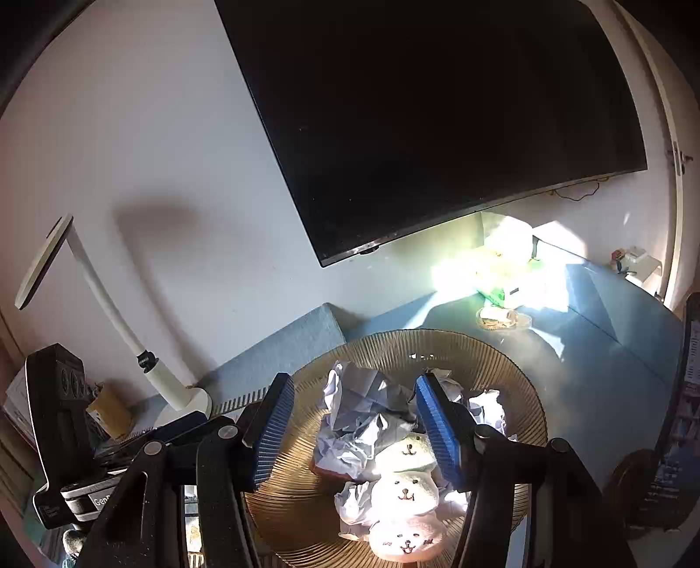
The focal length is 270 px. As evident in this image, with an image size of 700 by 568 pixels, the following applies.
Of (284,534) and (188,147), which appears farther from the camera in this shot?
(188,147)

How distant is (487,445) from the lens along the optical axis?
65mm

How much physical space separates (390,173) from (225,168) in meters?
0.245

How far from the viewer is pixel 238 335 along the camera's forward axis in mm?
463

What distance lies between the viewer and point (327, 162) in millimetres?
273

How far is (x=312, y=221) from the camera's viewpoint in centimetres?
30.5

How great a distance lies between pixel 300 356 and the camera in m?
0.445

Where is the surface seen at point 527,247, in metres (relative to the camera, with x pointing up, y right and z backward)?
(0.095, 0.266, -0.341)

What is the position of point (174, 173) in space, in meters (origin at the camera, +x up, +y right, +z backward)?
(0.214, -0.280, -0.314)

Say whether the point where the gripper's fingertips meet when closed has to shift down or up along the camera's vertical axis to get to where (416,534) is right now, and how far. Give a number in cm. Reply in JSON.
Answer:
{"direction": "down", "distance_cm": 12.1}

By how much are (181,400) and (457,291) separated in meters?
0.563

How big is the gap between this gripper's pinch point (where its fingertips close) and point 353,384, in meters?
0.073

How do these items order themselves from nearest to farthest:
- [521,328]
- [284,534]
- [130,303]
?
[284,534]
[521,328]
[130,303]

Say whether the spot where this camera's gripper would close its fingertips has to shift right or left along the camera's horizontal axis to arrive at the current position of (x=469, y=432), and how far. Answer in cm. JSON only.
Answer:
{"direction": "right", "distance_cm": 3.6}

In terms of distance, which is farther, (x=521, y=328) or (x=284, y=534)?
(x=521, y=328)

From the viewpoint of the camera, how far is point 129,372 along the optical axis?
45.0 centimetres

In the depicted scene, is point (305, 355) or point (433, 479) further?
point (305, 355)

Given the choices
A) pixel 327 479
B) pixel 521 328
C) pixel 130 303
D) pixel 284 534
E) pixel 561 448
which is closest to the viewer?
pixel 561 448

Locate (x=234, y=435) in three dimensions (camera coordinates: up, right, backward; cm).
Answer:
(-3.8, -3.6, -7.0)

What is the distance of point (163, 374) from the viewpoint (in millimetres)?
392

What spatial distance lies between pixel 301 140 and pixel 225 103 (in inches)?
7.20

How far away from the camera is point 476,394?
24.1 centimetres

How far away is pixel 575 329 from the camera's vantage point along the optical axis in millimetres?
287

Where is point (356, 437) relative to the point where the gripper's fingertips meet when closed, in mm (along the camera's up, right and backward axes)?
(-62, 2, -62)

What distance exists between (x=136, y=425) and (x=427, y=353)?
2.145ft

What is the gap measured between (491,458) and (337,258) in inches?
11.61

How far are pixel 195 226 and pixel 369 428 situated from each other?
38.4 cm
